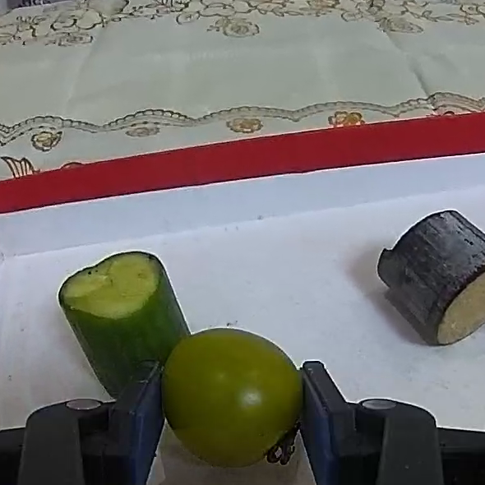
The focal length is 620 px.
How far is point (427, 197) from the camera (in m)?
0.250
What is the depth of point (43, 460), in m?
0.079
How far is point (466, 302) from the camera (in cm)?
17.4
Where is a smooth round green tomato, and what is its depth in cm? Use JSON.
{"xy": [228, 384], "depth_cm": 12.8}
